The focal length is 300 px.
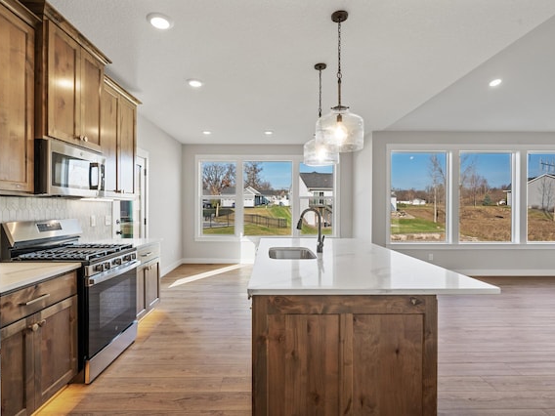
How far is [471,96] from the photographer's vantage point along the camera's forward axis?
13.3 ft

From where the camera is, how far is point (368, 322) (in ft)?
4.83

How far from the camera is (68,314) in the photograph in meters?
1.93

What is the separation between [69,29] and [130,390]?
2.59 meters

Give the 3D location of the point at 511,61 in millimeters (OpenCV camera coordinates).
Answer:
(2386, -1503, 3164)

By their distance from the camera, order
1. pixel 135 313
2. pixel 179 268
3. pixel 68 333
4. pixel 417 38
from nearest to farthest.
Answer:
pixel 68 333, pixel 417 38, pixel 135 313, pixel 179 268

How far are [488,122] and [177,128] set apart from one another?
5130 mm

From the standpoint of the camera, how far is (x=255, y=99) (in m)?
3.64

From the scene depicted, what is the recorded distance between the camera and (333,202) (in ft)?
21.2

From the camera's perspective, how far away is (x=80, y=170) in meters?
2.37

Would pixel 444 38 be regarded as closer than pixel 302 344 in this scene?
No

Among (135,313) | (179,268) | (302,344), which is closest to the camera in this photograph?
(302,344)

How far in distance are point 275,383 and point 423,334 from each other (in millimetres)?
752

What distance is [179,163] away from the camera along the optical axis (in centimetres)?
612

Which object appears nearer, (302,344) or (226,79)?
(302,344)

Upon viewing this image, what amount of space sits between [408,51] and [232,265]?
485cm

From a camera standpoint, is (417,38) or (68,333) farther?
(417,38)

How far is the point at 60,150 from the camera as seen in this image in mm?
2102

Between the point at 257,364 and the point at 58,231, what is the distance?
2.20m

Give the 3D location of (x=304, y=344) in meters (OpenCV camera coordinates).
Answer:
(0.13, 0.66, 1.46)

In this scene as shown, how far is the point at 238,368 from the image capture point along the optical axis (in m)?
2.34

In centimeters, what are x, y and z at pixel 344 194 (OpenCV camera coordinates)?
(140, -28, 641)

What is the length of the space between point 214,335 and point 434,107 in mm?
4241
